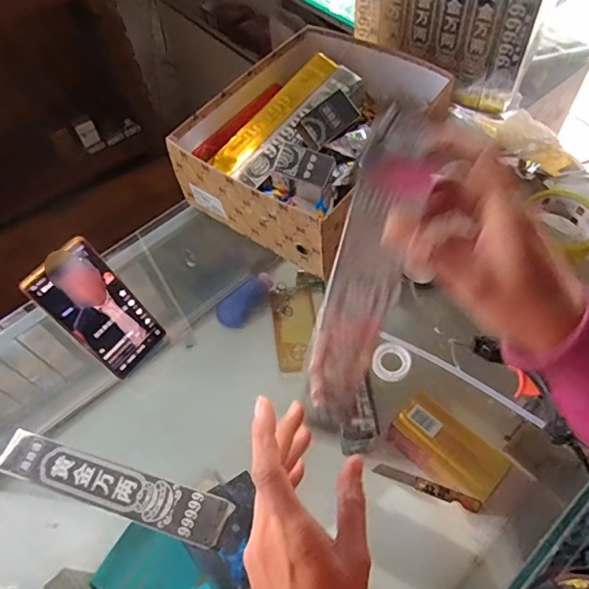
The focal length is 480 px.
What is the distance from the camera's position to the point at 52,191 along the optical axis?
138.0 centimetres

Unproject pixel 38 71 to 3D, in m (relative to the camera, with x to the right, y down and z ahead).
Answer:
(-0.662, -0.579, 1.239)

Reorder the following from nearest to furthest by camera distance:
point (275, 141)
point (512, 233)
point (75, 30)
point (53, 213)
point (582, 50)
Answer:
point (512, 233)
point (275, 141)
point (582, 50)
point (75, 30)
point (53, 213)

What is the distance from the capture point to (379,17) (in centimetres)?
68.3

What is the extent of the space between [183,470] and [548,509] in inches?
21.92

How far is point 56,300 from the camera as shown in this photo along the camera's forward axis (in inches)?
18.07

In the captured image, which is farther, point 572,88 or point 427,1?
point 572,88

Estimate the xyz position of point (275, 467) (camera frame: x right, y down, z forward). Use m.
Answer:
(-0.011, 0.101, 0.278)

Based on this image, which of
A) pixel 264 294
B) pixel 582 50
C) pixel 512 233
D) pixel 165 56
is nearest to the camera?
pixel 512 233

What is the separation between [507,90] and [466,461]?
54.5 cm

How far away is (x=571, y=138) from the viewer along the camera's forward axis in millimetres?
1860

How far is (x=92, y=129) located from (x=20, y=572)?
1.07 metres

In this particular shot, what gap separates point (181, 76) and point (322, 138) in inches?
47.79

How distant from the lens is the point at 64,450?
0.46 m

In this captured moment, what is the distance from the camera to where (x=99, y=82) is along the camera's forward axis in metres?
1.25

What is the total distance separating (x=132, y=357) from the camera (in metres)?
0.54

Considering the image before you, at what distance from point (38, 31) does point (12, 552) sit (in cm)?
115.2

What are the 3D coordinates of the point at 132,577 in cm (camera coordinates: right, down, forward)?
(-20.2, 35.3, 59.5)

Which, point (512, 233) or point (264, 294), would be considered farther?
point (264, 294)

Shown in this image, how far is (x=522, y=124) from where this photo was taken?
65.5 cm

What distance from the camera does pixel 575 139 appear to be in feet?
6.11

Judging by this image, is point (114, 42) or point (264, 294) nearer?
point (264, 294)

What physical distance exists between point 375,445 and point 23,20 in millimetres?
1259
